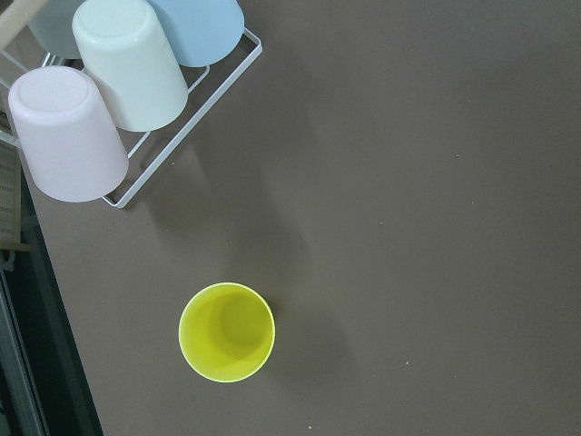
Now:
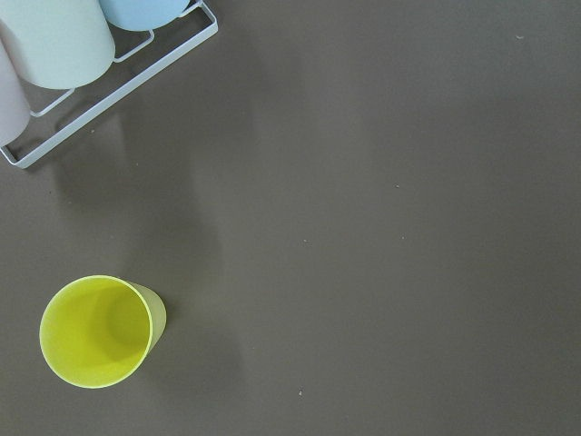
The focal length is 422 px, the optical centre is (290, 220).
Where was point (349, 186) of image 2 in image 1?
[412, 164]
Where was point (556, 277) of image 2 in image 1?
out of view
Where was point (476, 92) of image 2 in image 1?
[514, 51]
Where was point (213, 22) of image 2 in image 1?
[258, 44]
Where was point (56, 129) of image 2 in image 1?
[142, 168]
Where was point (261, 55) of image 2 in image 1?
[306, 63]
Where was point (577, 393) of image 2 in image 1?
out of view
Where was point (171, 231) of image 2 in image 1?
[259, 237]
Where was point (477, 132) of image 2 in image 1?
[523, 88]
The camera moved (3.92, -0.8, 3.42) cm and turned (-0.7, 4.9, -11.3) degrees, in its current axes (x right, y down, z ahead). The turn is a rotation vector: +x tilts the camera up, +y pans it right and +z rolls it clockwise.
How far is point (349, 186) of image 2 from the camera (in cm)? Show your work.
Match in image 1: (412, 164)
Lens distortion: small
Corrected for the turn = (412, 164) rotated by (0.7, -4.9, 11.3) degrees = (383, 181)
Disparity in x = 383 - 349 = 34 px
Pixels from centre = 383 - 290 = 93 px
Depth = (focal length · move right - pixels from centre · move ahead) / disparity = (422 · 3.92 - 93 · 3.42) / 34 = (1654.24 - 318.06) / 34 = 1336.18 / 34 = 39.3 cm
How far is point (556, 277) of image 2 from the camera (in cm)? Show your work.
Match in image 1: out of view, so can't triangulate
Depth by eye ≈ 39.2 cm
